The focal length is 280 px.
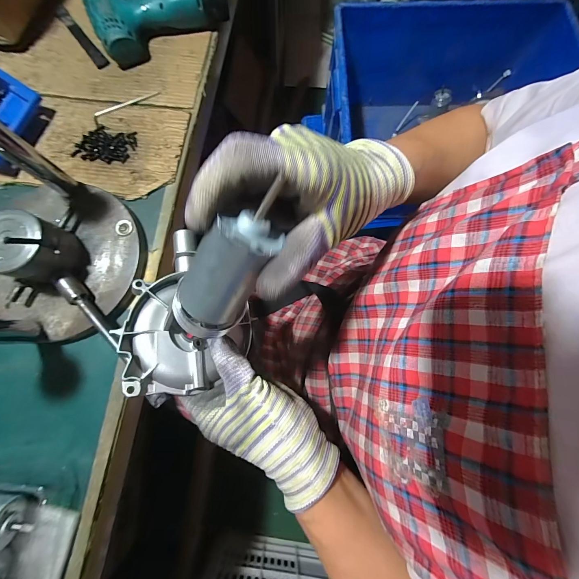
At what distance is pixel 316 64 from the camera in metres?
1.241

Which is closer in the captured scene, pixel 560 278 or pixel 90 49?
pixel 560 278

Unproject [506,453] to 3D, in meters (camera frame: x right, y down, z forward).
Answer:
(0.097, 0.073, 0.135)

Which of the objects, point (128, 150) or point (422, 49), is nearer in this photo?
point (128, 150)

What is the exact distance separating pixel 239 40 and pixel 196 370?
4.123 feet

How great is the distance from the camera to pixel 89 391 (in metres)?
0.322

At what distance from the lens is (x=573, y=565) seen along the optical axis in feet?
0.366

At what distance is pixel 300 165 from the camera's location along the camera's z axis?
0.454ft

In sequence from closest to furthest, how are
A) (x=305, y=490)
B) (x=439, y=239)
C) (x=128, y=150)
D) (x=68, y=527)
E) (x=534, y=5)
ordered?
(x=439, y=239) < (x=305, y=490) < (x=68, y=527) < (x=128, y=150) < (x=534, y=5)

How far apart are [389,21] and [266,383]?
0.854 meters

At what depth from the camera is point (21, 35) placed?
1.287 feet

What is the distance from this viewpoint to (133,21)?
15.06 inches

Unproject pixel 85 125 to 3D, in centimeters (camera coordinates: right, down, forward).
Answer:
(-28.9, -23.2, 37.9)

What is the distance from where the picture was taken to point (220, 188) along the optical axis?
0.434ft

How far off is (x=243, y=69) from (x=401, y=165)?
1.217 m

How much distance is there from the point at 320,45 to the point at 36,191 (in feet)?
4.806

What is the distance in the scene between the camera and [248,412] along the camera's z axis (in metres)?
0.225

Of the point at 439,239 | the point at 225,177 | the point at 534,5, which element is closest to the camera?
the point at 225,177

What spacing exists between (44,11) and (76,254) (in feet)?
1.505

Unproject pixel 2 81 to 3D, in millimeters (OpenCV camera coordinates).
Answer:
(-364, -264, 333)

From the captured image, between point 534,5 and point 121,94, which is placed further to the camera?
point 534,5

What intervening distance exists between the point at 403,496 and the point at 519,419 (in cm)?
8.4

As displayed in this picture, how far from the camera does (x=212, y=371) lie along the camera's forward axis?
253 millimetres
